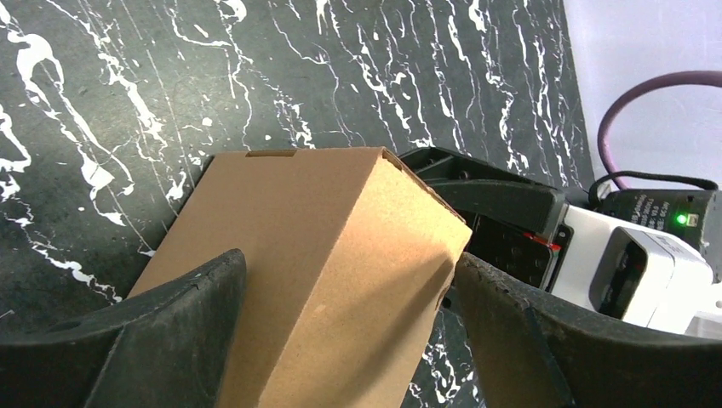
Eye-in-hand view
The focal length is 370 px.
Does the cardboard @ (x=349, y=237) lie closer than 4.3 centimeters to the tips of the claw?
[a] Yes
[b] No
a
